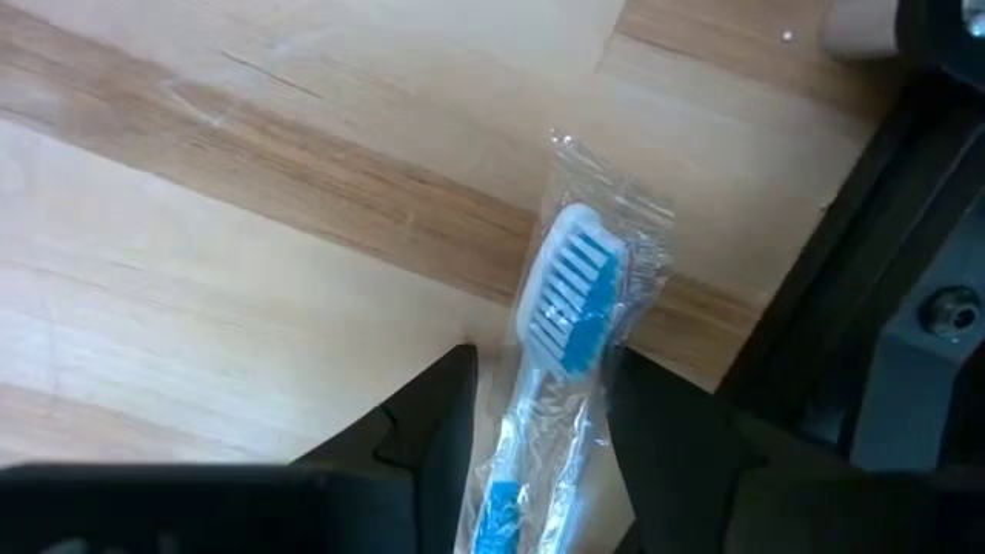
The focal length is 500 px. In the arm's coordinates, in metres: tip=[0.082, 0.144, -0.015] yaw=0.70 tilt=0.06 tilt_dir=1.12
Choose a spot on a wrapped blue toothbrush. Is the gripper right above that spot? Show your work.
Wrapped blue toothbrush: at (565, 314)
Spot straight below the gripper: (541, 364)
Error right in the picture ≈ 0.002 m
Error up in the picture ≈ 0.017 m
Picture right, in the arm's axes = (cos(yaw), sin(yaw)) = (cos(0.70), sin(0.70)) = (0.765, 0.644)
Picture up, in the arm's axes = (-sin(yaw), cos(yaw)) = (-0.644, 0.765)
Move = error right × picture right + error up × picture up = 0.002 × (0.765, 0.644) + 0.017 × (-0.644, 0.765) = (-0.009, 0.014) m
New position = tip + move = (0.082, 0.144) + (-0.009, 0.014) = (0.073, 0.158) m
Distance to move = √((-0.009)² + 0.014²) = 0.017 m
Lined up (within 0.02 m)? 0.017 < 0.02, so yes
